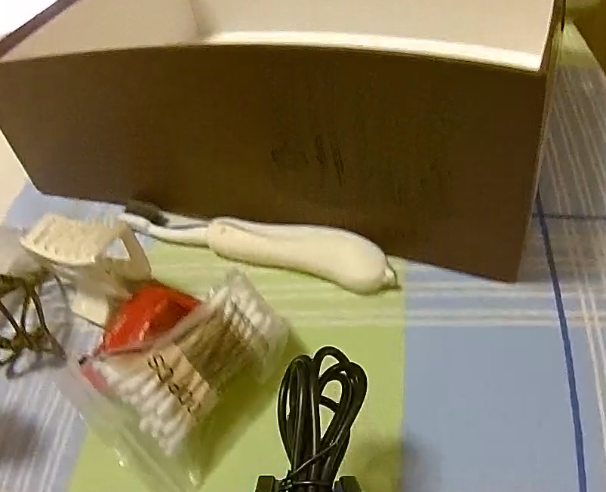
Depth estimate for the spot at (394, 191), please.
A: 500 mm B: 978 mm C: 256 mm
C: 256 mm
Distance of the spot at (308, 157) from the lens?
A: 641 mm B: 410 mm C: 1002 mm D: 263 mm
D: 263 mm
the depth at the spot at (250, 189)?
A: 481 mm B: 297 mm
B: 297 mm
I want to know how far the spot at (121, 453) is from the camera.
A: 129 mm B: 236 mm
B: 236 mm
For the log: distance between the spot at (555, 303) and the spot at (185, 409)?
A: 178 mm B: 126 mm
A: 178 mm
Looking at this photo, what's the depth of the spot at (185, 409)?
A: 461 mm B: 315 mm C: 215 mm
C: 215 mm
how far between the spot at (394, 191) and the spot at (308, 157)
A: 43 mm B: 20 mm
A: 43 mm
